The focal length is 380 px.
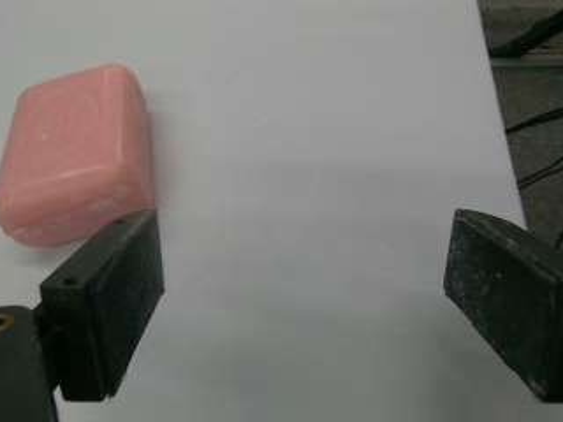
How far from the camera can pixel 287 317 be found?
117 mm

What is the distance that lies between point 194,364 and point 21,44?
0.27 meters

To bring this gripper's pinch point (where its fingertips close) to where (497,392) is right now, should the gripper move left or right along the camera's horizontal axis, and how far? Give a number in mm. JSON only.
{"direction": "right", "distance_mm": 48}

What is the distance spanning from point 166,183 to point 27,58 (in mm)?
171

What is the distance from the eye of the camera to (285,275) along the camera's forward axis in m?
0.12

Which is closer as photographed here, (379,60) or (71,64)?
(379,60)

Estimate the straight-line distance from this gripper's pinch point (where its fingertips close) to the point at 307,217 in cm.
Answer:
2.6

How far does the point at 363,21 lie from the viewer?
0.20 meters

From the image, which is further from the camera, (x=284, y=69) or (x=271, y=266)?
(x=284, y=69)

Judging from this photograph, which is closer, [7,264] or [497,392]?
[497,392]

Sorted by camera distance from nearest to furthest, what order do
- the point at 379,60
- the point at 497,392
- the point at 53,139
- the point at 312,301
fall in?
the point at 497,392 < the point at 312,301 < the point at 53,139 < the point at 379,60

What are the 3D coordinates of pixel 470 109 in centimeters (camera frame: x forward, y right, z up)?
(15.5, 7.6, 4.1)

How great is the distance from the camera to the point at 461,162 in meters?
0.14

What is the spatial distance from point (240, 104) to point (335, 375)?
0.13 m

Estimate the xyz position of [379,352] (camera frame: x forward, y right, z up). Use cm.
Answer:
(10.7, 2.7, -4.0)

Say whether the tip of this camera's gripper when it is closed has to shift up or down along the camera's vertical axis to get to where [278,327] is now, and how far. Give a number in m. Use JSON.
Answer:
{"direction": "down", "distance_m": 0.029}

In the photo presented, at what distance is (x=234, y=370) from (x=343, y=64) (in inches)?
5.76

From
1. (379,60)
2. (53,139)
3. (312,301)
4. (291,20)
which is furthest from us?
(291,20)

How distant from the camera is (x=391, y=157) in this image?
147 mm

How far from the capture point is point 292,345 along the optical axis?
0.11m

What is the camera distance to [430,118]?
15.5cm

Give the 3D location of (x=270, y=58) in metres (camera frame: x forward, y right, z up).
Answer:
(0.199, -0.006, 0.079)

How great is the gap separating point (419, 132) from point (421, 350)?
0.280 feet

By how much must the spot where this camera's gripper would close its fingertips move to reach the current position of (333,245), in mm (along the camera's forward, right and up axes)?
(17, 11, -5)

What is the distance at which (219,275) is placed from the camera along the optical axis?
0.424 feet

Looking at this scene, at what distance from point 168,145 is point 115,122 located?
3.0 cm

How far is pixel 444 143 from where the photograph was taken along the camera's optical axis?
0.483ft
